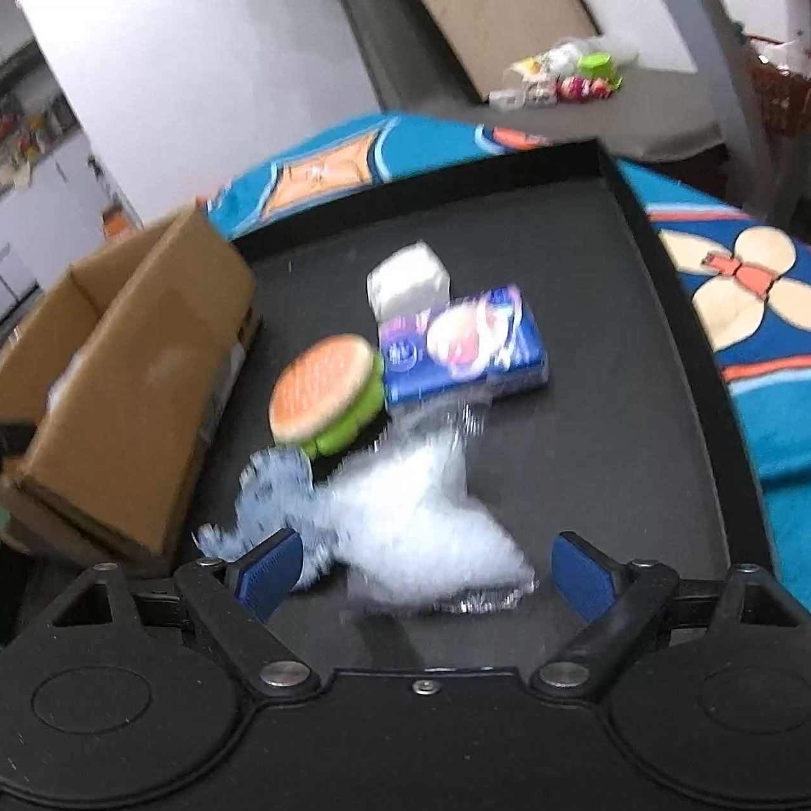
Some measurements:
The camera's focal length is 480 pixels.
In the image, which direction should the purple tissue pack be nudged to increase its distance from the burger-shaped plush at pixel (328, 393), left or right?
right

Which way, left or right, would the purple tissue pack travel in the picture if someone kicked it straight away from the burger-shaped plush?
right

